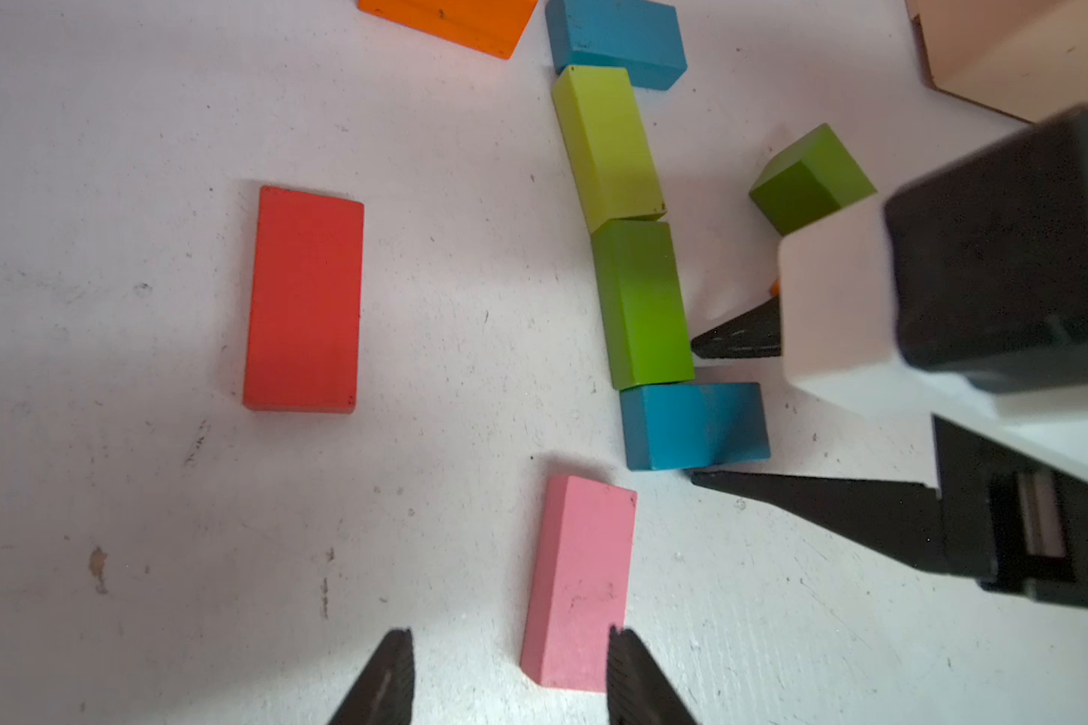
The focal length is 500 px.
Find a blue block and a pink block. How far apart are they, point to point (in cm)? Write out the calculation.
Blue block: pixel (606, 29), depth ~ 20.7 cm
Pink block: pixel (586, 536), depth ~ 16.5 cm
Offset in the image plane ~ 18.3 cm
Depth offset = 20.7 - 16.5 = 4.2 cm
Straight-line distance = sqrt(offset in the image plane**2 + depth offset**2) = sqrt(18.3**2 + 4.2**2) = 18.8 cm
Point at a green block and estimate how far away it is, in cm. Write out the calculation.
Location: (596, 107)
Opposite edges: (586, 67), (627, 217)
Size in the image = sqrt((627 - 586)**2 + (217 - 67)**2) = 156 px
Actual size ~ 5.9 cm
Distance = focal length * actual size / size in the image = 500 * 5.9 / 156 = 18.9 cm
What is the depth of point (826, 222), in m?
0.106
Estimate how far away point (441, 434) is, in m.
0.168
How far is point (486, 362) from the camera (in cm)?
17.8
